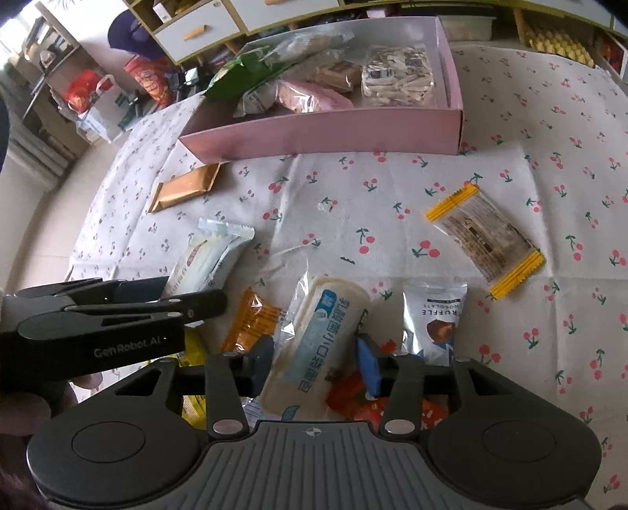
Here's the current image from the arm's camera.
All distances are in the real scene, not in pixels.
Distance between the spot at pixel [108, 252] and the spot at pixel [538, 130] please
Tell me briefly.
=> Just about 48.2 cm.
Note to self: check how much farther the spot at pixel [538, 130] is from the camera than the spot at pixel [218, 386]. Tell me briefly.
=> By about 10.3 cm.
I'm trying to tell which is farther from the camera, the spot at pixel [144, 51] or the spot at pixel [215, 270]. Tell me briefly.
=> Farther: the spot at pixel [144, 51]
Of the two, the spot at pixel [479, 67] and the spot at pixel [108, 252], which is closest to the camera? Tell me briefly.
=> The spot at pixel [479, 67] is closer to the camera.
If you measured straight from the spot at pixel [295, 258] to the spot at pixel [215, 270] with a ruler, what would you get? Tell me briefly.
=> 5.8 cm or so.
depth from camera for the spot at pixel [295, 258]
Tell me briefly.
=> That's 20.4 cm.
